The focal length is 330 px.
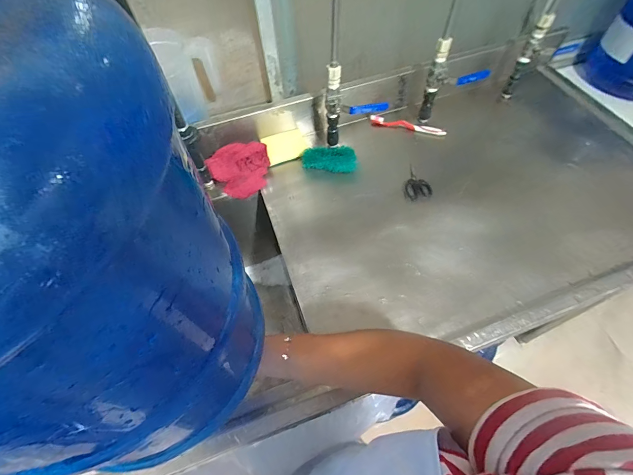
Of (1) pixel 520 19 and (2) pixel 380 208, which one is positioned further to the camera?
(1) pixel 520 19

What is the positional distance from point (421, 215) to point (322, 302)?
291 mm

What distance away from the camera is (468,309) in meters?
0.592

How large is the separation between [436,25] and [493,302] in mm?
865

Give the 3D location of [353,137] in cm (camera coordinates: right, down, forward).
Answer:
(9.4, -25.2, 82.7)

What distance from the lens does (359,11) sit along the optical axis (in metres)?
1.114

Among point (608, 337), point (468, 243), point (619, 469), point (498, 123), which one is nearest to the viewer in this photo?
point (619, 469)

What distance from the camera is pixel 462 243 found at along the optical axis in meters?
0.668

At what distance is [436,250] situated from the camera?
2.181 ft

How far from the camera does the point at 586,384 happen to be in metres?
1.436

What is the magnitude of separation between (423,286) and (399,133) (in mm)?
398

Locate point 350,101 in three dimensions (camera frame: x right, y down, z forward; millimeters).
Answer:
(83, -329, 795)

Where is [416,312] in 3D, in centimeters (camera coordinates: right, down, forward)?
(17.9, 13.5, 59.1)

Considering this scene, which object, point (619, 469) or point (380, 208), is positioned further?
point (380, 208)

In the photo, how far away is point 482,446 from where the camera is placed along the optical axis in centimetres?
25.6

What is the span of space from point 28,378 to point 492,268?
0.671 m

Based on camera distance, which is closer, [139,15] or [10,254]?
[10,254]

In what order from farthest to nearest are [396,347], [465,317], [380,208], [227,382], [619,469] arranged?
[380,208], [465,317], [396,347], [227,382], [619,469]

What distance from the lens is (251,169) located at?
758 millimetres

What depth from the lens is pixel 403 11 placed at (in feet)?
3.478

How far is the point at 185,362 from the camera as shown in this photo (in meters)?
0.309

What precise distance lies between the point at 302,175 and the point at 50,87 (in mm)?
596

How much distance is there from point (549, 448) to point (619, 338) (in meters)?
1.567
